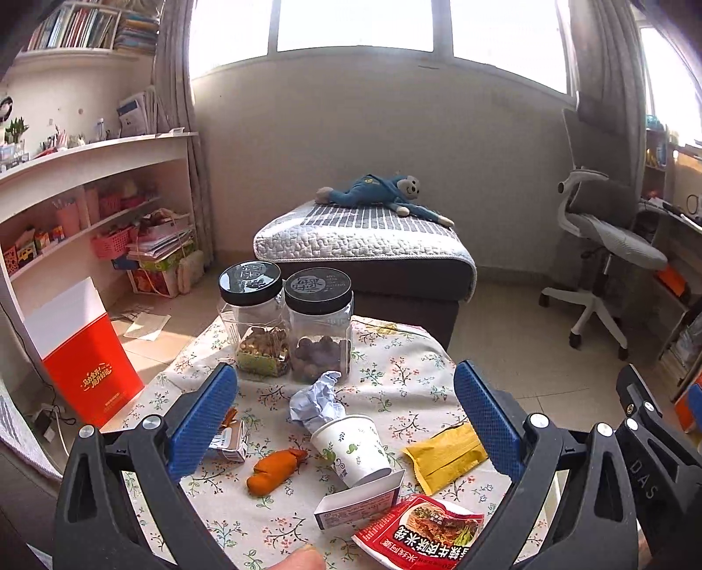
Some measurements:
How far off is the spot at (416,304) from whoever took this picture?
Roughly 664 millimetres.
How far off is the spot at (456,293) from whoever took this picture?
Roughly 629 millimetres.
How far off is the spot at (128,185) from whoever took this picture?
Roughly 856 millimetres.
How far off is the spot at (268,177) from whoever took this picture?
Roughly 1141 millimetres.
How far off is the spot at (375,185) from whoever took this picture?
Roughly 856 millimetres.
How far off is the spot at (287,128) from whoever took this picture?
Roughly 1021 millimetres.
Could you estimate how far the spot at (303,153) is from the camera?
Roughly 1076 millimetres.
